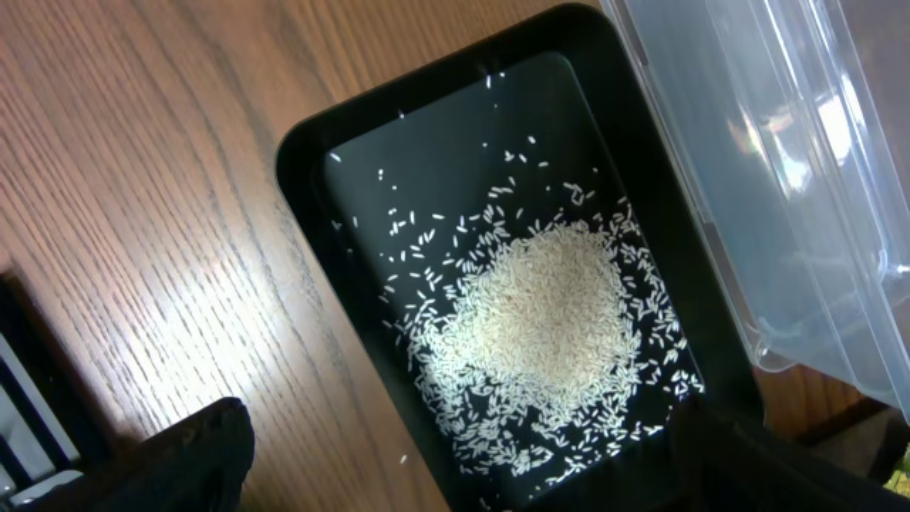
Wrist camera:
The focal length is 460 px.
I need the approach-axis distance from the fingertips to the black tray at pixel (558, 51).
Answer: 8.6 inches.
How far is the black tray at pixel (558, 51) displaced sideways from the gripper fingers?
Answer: About 2.3 inches to the right.
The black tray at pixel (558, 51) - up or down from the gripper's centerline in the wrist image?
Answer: Move the hand up.
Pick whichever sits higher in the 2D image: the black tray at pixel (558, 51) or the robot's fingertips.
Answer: In the 2D image, the black tray at pixel (558, 51) appears higher than the robot's fingertips.
